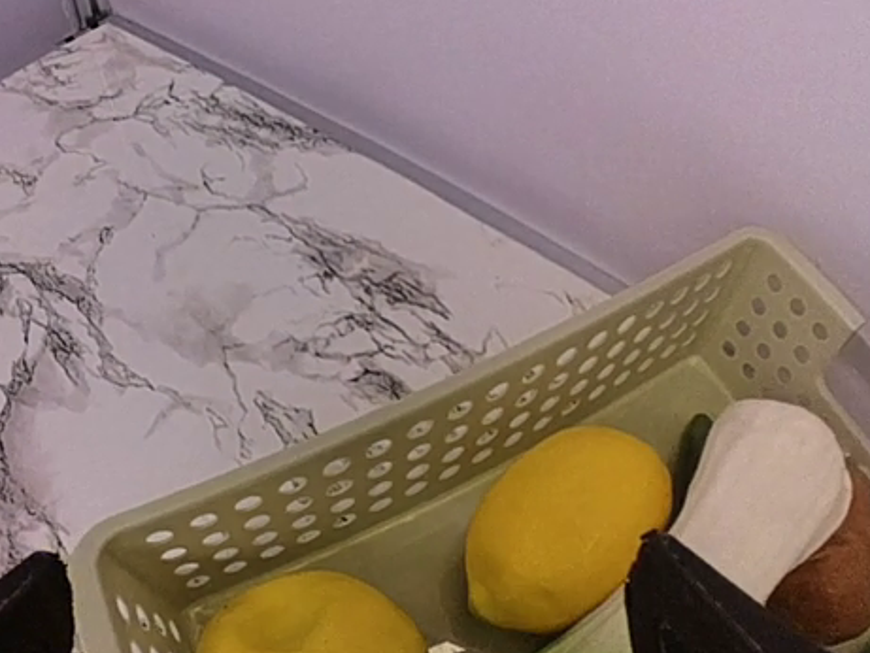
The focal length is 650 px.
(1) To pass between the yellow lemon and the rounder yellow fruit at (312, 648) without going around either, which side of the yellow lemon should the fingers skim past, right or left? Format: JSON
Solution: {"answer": "left"}
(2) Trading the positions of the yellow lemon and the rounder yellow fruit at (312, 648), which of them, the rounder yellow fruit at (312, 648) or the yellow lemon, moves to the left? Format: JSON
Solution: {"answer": "the yellow lemon"}
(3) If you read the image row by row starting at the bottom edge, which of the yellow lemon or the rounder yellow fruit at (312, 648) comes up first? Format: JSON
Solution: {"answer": "the rounder yellow fruit"}
